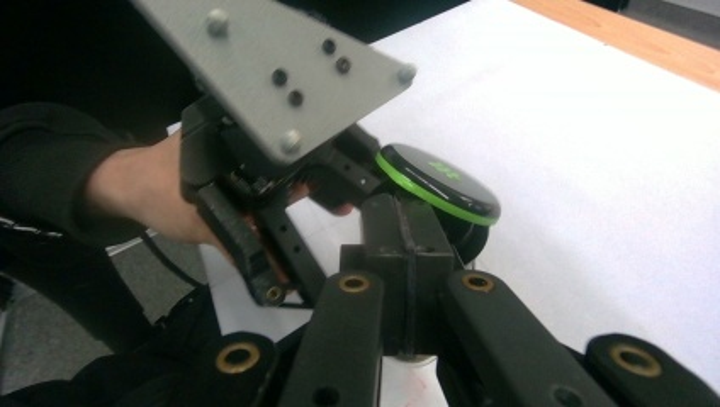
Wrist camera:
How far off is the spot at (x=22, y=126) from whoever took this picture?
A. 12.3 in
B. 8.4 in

B. 8.4 in

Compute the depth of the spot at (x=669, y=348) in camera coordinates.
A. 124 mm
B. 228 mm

B. 228 mm

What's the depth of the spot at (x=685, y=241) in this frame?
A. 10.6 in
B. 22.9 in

A. 10.6 in

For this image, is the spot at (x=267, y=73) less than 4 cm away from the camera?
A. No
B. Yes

A. No

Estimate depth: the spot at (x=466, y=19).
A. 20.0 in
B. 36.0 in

A. 20.0 in

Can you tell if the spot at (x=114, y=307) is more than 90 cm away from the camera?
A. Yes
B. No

B. No

